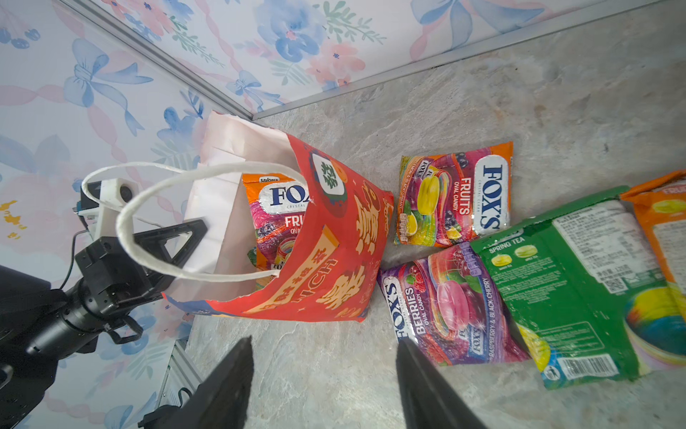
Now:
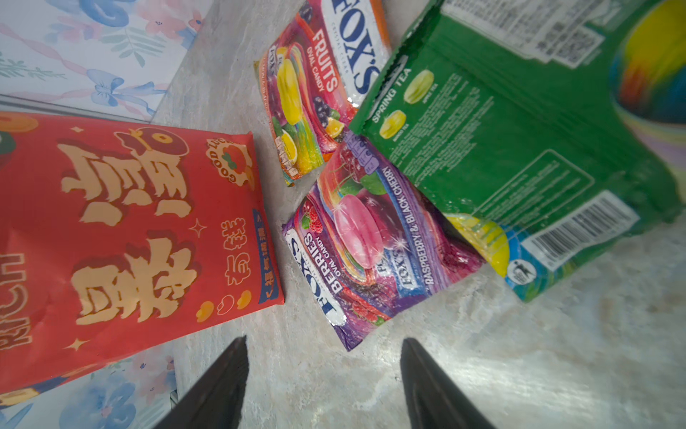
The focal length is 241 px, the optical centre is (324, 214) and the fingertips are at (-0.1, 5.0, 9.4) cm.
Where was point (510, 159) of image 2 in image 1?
[565, 315]
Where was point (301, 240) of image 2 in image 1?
[402, 288]
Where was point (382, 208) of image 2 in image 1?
[475, 300]
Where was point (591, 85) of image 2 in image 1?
[616, 305]
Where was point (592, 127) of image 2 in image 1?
[610, 323]
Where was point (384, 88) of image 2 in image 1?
[503, 238]
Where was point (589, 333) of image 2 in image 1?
[574, 421]
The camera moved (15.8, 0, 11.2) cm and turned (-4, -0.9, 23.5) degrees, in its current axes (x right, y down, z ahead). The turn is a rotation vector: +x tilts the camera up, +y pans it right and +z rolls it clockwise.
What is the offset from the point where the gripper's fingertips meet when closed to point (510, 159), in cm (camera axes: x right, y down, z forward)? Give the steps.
Same point in image 1: (565, 315)
Lens distortion: small
Corrected for the turn = (565, 315) rotated by (4, 0.9, -23.5) degrees = (587, 193)
Shift in x = 587 - 510 = 77 px
Pixels from centre = 587 - 324 = 263 px
Depth = (focal length * move right - pixels from centre * move ahead) / shift = (241 * 15.8 - 263 * 11.2) / 77 = (3807.8 - 2945.6) / 77 = 862.2 / 77 = 11.2 cm
Right of the camera ~ 8.7 cm
Down from the camera ~ -2.4 cm
Offset = (right, down, depth) - fingertips = (8.7, -2.4, 11.2) - (-0.1, 5.0, 9.4) = (8.8, -7.4, 1.8) cm
Between the fingers? no
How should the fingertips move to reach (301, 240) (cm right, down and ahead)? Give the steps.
Same point in image 1: (402, 288)
Lens distortion: small
Corrected for the turn = (402, 288) rotated by (4, 0.9, -23.5) degrees = (425, 233)
Shift in x = 425 - 301 = 124 px
Pixels from centre = 425 - 324 = 101 px
Depth = (focal length * move right - pixels from centre * move ahead) / shift = (241 * 15.8 - 101 * 11.2) / 124 = (3807.8 - 1131.2) / 124 = 2676.6 / 124 = 21.6 cm
Right of the camera ~ -2.1 cm
Down from the camera ~ 2.1 cm
Offset = (right, down, depth) - fingertips = (-2.1, 2.1, 21.6) - (-0.1, 5.0, 9.4) = (-2.0, -2.9, 12.2) cm
Between the fingers? no
